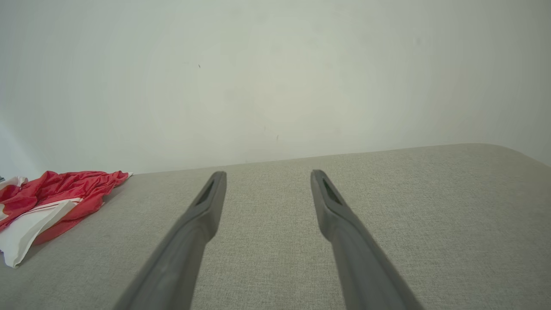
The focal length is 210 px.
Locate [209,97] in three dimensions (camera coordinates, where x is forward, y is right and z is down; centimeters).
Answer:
(64.0, -19.5, -17.2)

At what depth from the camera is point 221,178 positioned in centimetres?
10.3

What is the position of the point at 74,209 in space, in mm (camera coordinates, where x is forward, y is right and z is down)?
(389, -379, 105)

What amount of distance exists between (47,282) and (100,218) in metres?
0.13

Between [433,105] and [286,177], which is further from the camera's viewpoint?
[433,105]

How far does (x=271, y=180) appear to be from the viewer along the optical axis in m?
0.40

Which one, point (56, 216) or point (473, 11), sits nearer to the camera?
point (56, 216)

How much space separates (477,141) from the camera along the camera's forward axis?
57.2cm

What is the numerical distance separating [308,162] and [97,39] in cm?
73.3

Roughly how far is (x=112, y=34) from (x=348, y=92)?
0.71 metres

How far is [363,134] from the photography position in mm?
615

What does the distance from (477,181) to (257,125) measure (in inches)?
20.26

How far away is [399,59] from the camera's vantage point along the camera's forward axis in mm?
525

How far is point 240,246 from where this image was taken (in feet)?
0.87

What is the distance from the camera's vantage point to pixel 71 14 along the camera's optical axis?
1.974 ft

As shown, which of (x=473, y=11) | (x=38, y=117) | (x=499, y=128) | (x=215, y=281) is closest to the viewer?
(x=215, y=281)

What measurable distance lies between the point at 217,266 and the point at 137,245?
140 millimetres

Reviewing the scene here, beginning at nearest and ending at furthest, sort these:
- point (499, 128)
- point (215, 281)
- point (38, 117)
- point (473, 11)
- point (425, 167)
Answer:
point (215, 281), point (425, 167), point (473, 11), point (499, 128), point (38, 117)

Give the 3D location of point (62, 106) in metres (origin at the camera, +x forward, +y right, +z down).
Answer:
(0.743, -0.773, -0.173)

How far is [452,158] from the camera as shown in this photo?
0.38 metres

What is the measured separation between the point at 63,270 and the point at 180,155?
0.49 meters

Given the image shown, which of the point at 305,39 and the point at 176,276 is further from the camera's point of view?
the point at 305,39

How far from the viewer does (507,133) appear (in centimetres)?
55.1
